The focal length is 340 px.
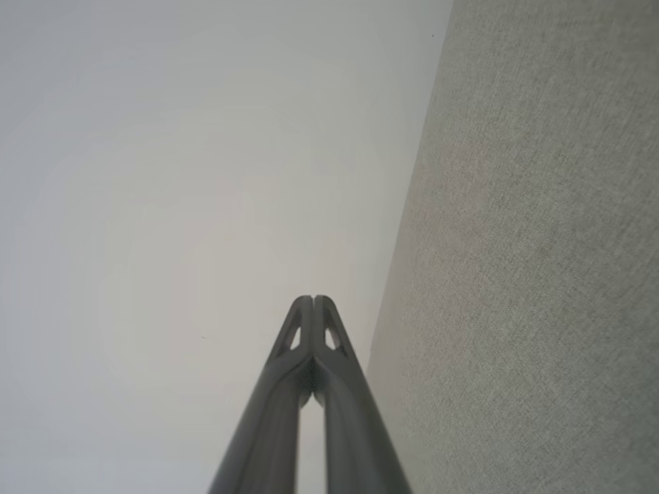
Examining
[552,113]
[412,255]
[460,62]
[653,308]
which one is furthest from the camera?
[412,255]

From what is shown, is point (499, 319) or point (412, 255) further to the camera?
point (412, 255)

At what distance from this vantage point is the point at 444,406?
0.269m

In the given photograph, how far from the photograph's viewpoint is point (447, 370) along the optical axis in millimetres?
265

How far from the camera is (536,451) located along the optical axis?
174mm

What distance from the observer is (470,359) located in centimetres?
23.3

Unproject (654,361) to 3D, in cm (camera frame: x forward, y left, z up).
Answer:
(12.1, -11.4, -4.0)

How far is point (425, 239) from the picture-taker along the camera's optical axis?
323 millimetres

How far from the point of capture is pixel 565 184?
15.9cm

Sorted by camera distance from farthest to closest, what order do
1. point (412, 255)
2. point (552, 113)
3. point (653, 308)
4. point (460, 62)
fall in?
point (412, 255)
point (460, 62)
point (552, 113)
point (653, 308)

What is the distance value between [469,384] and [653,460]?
0.118 m

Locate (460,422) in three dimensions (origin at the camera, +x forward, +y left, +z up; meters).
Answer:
(0.246, -0.093, -0.126)

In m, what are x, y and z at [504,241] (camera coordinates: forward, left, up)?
(0.202, -0.102, 0.003)

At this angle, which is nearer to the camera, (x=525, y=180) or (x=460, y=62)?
(x=525, y=180)

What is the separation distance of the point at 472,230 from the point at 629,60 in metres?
0.124

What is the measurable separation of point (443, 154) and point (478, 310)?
13.6 cm

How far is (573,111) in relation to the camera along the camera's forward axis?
155mm

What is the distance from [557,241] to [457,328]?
0.108 meters

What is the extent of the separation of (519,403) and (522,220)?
3.90 inches

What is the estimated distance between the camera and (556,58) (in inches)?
6.52

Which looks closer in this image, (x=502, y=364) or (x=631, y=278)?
(x=631, y=278)

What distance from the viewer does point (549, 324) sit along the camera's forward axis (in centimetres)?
16.7

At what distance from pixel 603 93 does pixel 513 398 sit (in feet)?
0.514
